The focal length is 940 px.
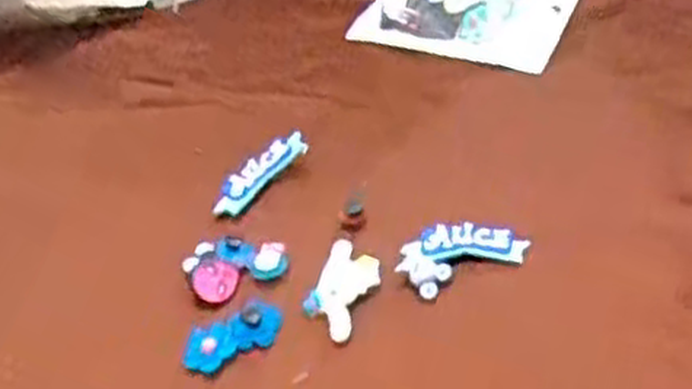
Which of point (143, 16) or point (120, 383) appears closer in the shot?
point (120, 383)

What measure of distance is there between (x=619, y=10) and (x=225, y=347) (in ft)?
1.083

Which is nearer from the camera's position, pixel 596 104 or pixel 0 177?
pixel 596 104

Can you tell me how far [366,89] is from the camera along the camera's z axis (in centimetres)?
60.5

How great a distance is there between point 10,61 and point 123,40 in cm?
9.2

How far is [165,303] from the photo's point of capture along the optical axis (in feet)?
1.650

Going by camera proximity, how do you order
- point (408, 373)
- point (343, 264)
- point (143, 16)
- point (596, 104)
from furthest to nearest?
point (143, 16) > point (596, 104) > point (343, 264) > point (408, 373)

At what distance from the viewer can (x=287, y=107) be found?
610 mm

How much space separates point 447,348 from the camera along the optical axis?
0.446 m

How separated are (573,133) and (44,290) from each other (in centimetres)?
30.2

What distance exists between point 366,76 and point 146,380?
244mm

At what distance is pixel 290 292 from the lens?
495 millimetres

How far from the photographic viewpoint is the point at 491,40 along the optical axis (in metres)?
0.601

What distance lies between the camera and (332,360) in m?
0.458

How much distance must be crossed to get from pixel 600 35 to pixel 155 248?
11.89 inches

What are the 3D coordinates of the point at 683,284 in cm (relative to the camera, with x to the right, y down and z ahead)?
(16.5, 4.5, 44.5)

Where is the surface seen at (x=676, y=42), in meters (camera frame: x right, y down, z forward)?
(0.207, -0.095, 0.563)

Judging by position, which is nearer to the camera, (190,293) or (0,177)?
(190,293)

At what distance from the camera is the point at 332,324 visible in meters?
0.469

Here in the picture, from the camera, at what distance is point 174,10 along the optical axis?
29.02 inches

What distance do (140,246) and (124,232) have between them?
2.0cm

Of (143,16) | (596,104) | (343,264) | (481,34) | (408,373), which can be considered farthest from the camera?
(143,16)

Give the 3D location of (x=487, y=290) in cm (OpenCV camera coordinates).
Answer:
(7.1, 4.8, 46.6)
